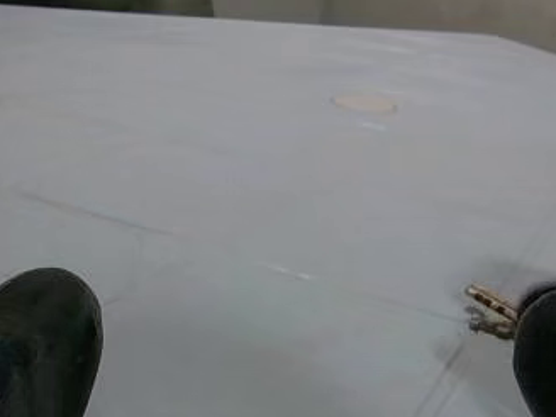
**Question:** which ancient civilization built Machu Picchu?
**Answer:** The Inca

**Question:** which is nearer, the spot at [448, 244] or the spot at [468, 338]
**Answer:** the spot at [468, 338]

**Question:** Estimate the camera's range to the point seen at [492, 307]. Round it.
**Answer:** 26 cm

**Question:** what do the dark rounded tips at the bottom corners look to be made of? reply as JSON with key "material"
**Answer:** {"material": "rubber or plastic"}

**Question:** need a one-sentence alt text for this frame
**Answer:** A wrist-camera view of a pale, smooth surface with dark rounded gripper tips at the lower corners.

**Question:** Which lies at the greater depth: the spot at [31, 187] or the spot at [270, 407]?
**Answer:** the spot at [31, 187]

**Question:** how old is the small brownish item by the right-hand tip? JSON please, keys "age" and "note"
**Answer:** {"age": null, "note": "can't tell its age from a photo"}

